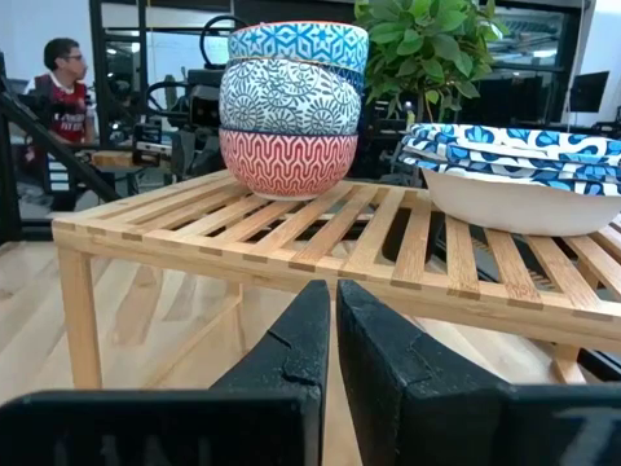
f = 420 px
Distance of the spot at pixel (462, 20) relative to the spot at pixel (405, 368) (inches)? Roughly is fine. 23 in
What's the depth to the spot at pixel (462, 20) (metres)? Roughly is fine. 0.54 m
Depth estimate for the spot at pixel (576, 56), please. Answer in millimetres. 4012 mm
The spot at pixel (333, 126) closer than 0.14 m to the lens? Nope
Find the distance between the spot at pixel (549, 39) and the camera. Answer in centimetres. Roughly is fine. 406 cm
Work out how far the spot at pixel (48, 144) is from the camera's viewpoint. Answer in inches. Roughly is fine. 26 in
